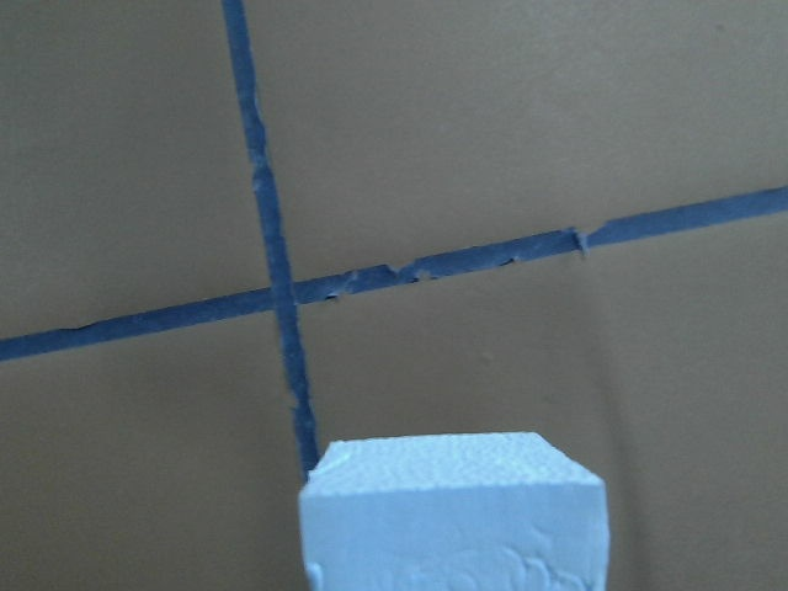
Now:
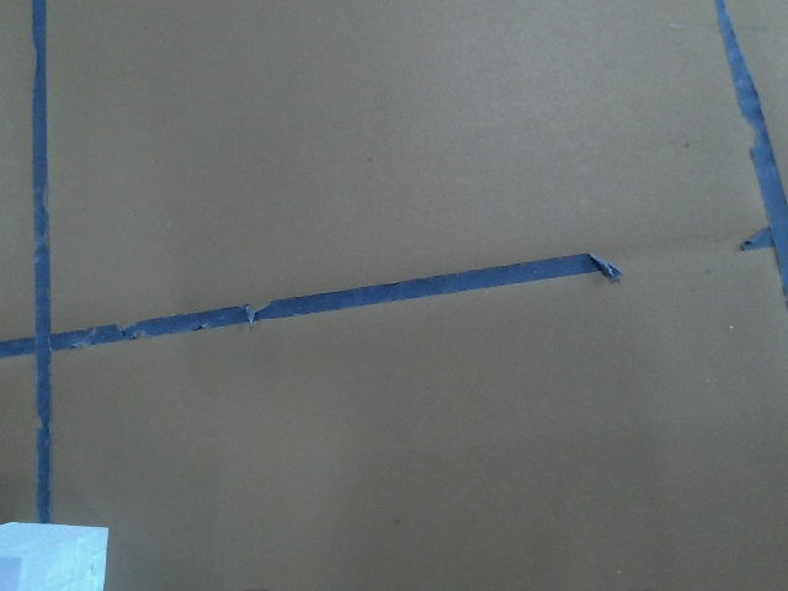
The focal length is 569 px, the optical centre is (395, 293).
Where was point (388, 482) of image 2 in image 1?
out of view
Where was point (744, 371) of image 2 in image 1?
out of view
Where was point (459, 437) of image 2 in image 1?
out of view
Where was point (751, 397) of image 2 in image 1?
out of view
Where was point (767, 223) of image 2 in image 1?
out of view
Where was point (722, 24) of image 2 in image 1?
out of view
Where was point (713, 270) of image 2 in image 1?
out of view
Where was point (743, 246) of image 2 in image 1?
out of view
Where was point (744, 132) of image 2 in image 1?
out of view
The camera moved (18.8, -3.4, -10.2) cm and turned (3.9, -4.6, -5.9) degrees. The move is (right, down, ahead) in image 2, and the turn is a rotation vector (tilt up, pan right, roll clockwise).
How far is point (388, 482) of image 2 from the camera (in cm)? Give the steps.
Match in image 1: out of view, so can't triangulate
Depth by eye ~ 28.3 cm
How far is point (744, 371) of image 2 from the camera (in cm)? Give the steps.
Match in image 1: out of view, so can't triangulate
Depth by eye ~ 26.4 cm
